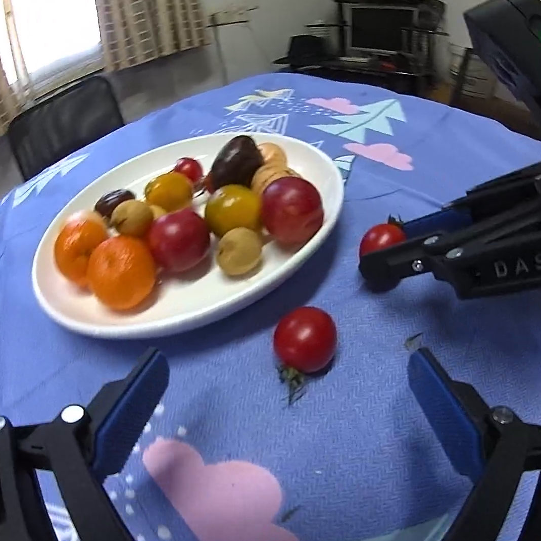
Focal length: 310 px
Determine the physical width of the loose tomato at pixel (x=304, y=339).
Somewhere near 3.0 centimeters.
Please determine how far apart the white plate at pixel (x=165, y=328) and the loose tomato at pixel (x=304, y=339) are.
It comes to 6.3 centimeters.
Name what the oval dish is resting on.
The blue patterned tablecloth
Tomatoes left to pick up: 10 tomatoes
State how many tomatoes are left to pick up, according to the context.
There are 10 tomatoes left to pick up.
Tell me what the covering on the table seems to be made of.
It seems to be made of woven fabric.
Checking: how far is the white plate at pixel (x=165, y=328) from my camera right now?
It's about 13.0 centimeters away.
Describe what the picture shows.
Robot grippers are at work over a table with a patterned blue cloth, where a white oval dish holds assorted fruit and a small red tomato lies in front of it.
